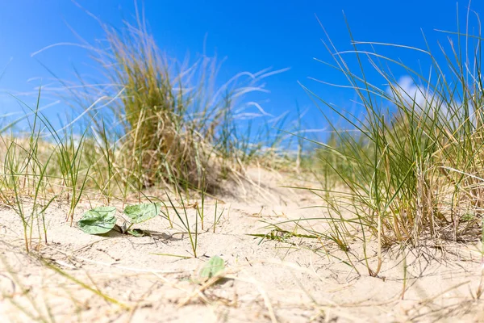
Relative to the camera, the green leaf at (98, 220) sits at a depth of 36.2 inches.
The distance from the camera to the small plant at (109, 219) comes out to 36.4 inches.
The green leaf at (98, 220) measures 1.7 inches across.
